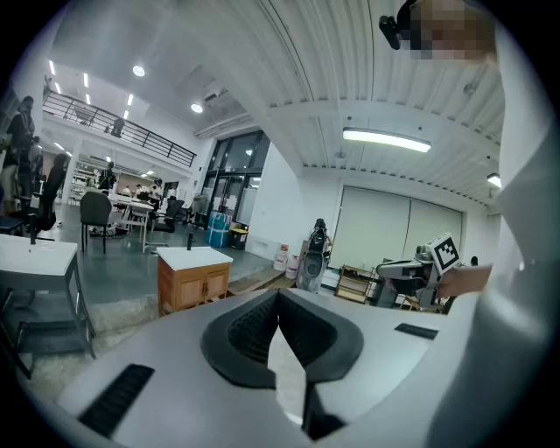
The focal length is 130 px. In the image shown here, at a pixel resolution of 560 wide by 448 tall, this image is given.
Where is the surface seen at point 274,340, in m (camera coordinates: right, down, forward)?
(-0.037, 1.240, 1.152)

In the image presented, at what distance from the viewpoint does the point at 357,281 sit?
257.3 cm

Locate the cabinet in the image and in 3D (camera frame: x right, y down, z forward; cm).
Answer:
[194, 278], at (-65.5, 42.2, 90.3)

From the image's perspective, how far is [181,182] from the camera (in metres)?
6.092

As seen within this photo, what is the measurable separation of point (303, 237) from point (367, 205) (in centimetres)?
179.4

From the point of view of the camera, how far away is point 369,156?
84.29 inches

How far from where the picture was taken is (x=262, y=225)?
3772 mm

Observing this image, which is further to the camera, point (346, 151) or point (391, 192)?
point (391, 192)

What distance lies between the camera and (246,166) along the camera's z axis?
4.829 m

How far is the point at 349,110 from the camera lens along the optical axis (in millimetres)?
1222

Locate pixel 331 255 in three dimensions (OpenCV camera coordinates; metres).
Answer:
(1.306, 0.751, 3.066)

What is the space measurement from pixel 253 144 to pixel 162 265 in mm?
5477

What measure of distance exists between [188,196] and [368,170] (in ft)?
23.493

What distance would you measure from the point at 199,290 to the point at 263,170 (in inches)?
152.05

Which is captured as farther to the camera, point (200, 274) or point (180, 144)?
point (180, 144)

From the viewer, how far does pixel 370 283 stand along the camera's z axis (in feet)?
8.028

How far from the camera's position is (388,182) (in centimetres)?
256.2

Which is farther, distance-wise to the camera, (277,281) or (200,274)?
(277,281)
